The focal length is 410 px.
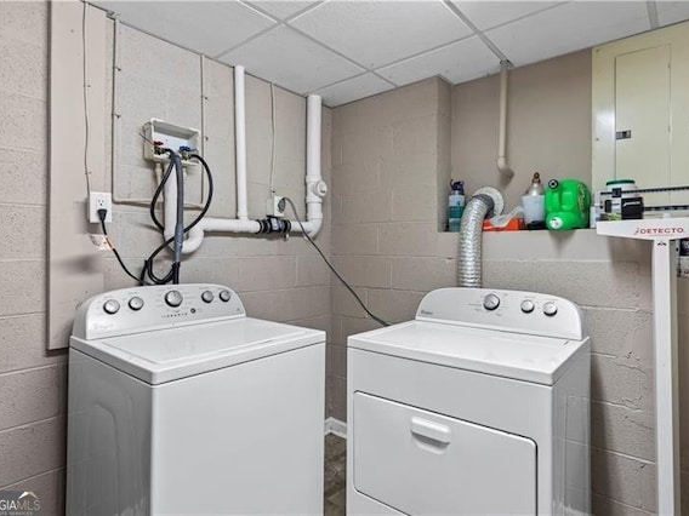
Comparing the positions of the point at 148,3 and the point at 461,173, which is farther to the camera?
the point at 461,173

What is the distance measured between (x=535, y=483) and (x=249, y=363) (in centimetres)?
87

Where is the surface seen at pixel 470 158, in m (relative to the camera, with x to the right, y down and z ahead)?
(0.68, -0.54, 2.23)

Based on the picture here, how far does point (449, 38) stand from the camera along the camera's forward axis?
178cm

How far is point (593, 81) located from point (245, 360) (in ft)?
6.18

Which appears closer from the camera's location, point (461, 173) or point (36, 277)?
point (36, 277)

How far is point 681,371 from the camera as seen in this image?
1.57 metres

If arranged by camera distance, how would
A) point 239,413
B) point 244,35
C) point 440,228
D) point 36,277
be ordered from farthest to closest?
point 440,228, point 244,35, point 36,277, point 239,413

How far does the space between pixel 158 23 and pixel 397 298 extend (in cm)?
171

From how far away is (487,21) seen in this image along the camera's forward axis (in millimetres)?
1645

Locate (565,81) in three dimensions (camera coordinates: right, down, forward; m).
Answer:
(1.04, -0.83, 1.93)

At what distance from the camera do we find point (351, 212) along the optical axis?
2554 mm

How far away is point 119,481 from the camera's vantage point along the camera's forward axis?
117 centimetres

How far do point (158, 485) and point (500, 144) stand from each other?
1968mm

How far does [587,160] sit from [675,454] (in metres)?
1.21

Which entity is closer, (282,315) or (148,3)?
(148,3)

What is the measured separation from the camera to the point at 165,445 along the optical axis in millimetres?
1054

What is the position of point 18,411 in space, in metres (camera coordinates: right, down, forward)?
(-1.12, 0.53, 1.46)

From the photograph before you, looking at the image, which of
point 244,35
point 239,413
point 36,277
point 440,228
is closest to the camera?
point 239,413

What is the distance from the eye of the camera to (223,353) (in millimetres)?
1211

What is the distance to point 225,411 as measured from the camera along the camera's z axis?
1181 mm

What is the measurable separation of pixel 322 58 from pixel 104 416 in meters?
1.72

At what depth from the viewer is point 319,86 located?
2326mm
